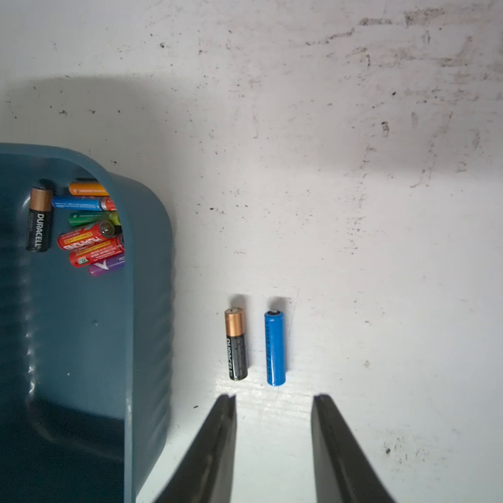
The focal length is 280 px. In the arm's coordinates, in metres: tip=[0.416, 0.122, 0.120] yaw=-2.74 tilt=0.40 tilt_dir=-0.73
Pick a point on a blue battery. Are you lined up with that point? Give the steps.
Blue battery: pixel (274, 348)
Spot straight below the gripper: (295, 309)
Error right in the image: about -0.013 m
Error up in the image: about -0.024 m
Image right, in the arm's axes = (cos(yaw), sin(yaw)) = (cos(-2.74), sin(-2.74)) = (-0.920, -0.391)
Image up, in the arm's axes = (-sin(yaw), cos(yaw)) = (0.391, -0.920)
Move = error right * image right + error up * image up = -0.013 * (-0.920, -0.391) + (-0.024) * (0.391, -0.920) = (0.003, 0.027) m
New position = tip + move = (0.416, 0.122) + (0.003, 0.027) = (0.419, 0.149) m
Length of the move = sqrt(0.003^2 + 0.027^2) = 0.027 m
Lined up (within 0.02 m)? 0.027 >= 0.02, so no
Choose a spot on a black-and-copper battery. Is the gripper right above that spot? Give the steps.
Black-and-copper battery: pixel (235, 343)
Spot straight below the gripper: (295, 309)
Error right in the image: about -0.042 m
Error up in the image: about -0.022 m
Image right, in the arm's axes = (cos(yaw), sin(yaw)) = (cos(-2.74), sin(-2.74)) = (-0.920, -0.391)
Image up, in the arm's axes = (-sin(yaw), cos(yaw)) = (0.391, -0.920)
Move = error right * image right + error up * image up = -0.042 * (-0.920, -0.391) + (-0.022) * (0.391, -0.920) = (0.030, 0.037) m
New position = tip + move = (0.416, 0.122) + (0.030, 0.037) = (0.446, 0.159) m
Length of the move = sqrt(0.030^2 + 0.037^2) = 0.048 m
Lined up (within 0.02 m)? 0.048 >= 0.02, so no
